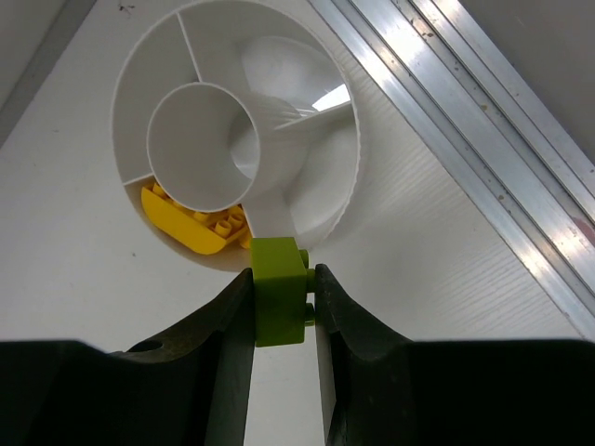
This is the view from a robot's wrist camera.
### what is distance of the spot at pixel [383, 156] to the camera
Around 26.9 centimetres.

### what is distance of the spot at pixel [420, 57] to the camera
Around 25.6 centimetres.

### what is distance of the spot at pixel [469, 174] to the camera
Around 26.5 centimetres.

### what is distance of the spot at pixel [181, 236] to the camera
Around 22.4 centimetres.

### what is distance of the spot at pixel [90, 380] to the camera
Around 3.6 centimetres.

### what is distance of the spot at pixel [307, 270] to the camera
Around 13.8 centimetres.

